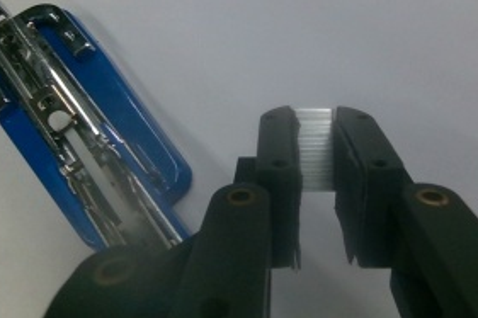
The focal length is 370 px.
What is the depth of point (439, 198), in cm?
7.0
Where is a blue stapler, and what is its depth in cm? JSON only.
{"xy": [109, 165], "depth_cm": 13.2}
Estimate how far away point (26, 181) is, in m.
0.167
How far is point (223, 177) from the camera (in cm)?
16.0
